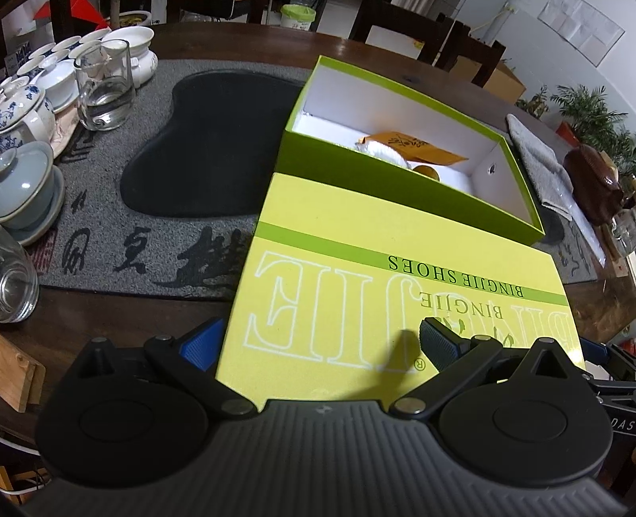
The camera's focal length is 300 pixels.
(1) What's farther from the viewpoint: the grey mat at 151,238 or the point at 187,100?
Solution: The point at 187,100
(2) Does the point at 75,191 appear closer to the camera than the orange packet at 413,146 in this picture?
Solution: Yes
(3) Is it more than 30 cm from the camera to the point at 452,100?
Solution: Yes
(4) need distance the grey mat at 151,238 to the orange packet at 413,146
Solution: 31.1 cm
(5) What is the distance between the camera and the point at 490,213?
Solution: 24.5 cm
